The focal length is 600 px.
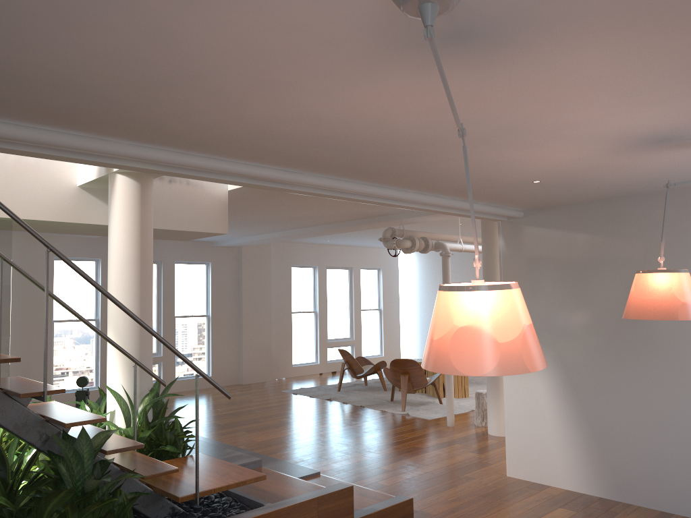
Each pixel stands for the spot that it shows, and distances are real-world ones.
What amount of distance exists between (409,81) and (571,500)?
3892 mm

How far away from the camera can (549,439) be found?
503 centimetres

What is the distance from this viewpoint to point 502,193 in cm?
442

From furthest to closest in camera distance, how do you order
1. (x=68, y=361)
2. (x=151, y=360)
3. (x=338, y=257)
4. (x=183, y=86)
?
(x=338, y=257)
(x=68, y=361)
(x=151, y=360)
(x=183, y=86)

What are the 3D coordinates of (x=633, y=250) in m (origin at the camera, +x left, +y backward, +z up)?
(-2.21, -4.59, 0.06)

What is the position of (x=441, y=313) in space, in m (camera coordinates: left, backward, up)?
(-0.27, -1.68, -0.15)

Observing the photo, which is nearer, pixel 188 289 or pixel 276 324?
pixel 188 289

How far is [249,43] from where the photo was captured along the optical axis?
1.76 m

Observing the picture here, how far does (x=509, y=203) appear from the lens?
4877 millimetres

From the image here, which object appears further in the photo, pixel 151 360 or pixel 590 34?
pixel 151 360

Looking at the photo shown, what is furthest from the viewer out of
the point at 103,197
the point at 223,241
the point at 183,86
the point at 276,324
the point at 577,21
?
the point at 276,324

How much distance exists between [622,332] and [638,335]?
0.12 metres

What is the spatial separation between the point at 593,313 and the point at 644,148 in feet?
6.61

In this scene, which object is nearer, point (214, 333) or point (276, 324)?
point (214, 333)

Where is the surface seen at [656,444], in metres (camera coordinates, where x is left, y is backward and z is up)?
(-2.30, -4.42, -1.37)

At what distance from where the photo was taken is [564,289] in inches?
196

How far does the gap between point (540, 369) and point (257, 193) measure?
4.94m

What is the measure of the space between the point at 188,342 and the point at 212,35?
9.79m

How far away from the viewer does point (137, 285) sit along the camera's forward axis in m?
4.46

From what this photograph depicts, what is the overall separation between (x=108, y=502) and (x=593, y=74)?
110 inches

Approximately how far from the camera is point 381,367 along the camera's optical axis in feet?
33.8

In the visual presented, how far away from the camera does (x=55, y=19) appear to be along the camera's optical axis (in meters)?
1.59

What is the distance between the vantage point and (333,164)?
11.0 feet
